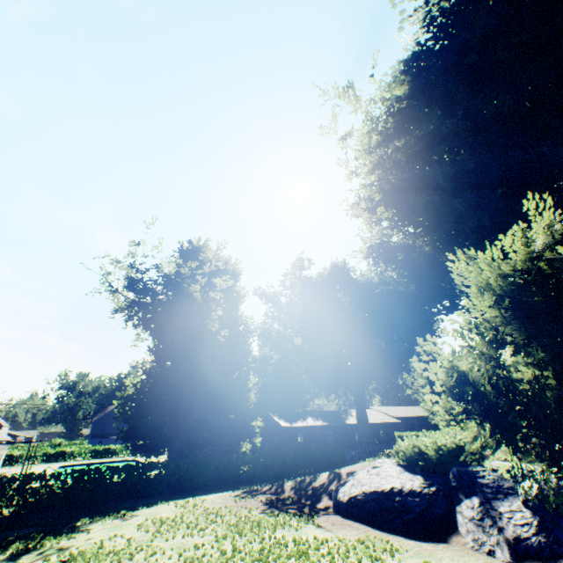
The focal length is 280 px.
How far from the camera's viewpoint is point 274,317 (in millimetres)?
46688

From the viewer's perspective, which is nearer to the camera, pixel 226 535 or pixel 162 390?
pixel 226 535

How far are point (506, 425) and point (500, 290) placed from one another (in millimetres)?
1648

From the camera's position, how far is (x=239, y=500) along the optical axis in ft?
37.0

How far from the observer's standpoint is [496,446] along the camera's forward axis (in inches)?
129

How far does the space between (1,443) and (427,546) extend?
42.7 m

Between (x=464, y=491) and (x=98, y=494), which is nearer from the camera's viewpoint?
(x=464, y=491)

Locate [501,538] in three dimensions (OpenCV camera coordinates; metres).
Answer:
(4.65, 5.43, 5.94)

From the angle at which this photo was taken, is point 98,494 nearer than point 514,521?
No

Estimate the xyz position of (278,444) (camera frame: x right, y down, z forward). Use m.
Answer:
(-0.34, 18.22, 31.44)

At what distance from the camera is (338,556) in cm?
616

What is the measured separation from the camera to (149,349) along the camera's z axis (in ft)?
87.4

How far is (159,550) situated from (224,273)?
1132 inches

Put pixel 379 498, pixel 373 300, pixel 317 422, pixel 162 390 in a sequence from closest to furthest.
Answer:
pixel 379 498 < pixel 162 390 < pixel 373 300 < pixel 317 422

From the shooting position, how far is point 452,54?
16578 mm

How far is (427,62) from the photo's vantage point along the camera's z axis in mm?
16547

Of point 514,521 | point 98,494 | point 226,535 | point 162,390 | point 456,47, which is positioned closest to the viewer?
point 514,521

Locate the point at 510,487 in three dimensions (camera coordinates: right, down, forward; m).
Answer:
(5.54, 4.99, 6.80)

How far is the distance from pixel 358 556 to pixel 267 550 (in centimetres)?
205

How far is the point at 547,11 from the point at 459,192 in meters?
10.9

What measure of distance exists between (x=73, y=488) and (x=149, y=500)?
13.3ft

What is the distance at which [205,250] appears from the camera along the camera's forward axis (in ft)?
116

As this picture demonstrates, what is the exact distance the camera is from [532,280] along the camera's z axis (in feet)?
12.3
